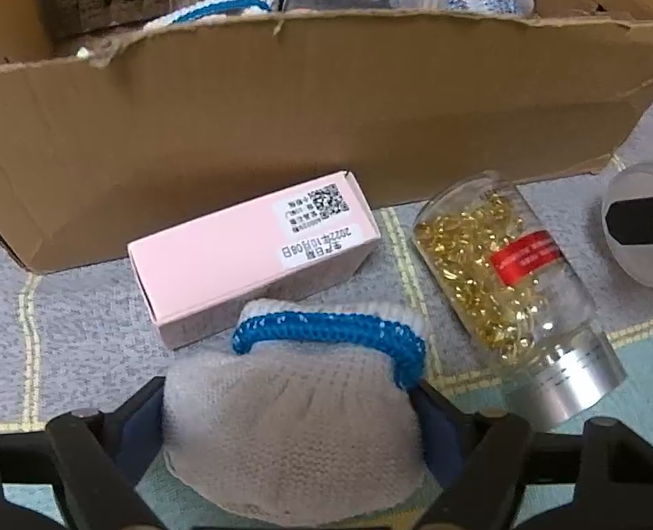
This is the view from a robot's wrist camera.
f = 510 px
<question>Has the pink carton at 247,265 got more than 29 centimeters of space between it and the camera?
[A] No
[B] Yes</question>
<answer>A</answer>
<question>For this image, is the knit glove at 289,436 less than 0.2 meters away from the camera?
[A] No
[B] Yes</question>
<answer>B</answer>
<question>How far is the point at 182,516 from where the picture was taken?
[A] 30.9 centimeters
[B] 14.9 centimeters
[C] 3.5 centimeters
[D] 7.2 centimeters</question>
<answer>B</answer>
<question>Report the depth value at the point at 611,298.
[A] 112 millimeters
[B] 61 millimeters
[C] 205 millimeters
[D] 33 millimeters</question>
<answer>C</answer>
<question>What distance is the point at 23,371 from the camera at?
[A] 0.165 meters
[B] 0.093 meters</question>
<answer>A</answer>
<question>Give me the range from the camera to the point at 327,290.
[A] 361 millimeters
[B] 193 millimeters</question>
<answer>B</answer>
